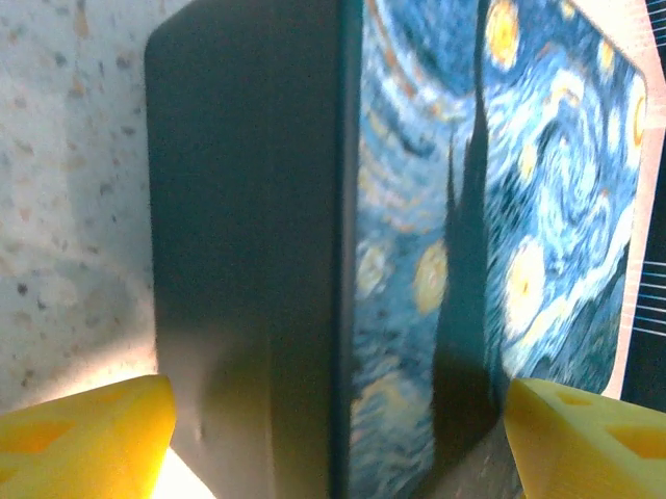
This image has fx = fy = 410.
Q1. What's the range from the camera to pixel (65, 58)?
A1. Around 9.1 cm

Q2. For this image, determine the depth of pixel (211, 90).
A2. Around 7.7 cm

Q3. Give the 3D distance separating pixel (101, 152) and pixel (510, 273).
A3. Around 10.1 cm

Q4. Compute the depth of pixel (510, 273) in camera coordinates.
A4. Around 9.0 cm

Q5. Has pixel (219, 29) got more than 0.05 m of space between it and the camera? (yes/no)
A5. Yes

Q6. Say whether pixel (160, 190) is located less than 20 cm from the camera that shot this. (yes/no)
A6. Yes

